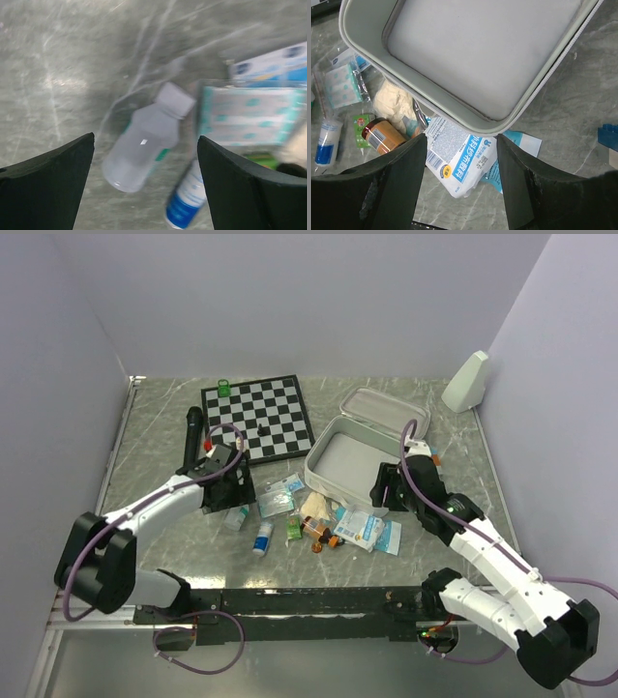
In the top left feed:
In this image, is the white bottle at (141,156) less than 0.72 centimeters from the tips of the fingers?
nope
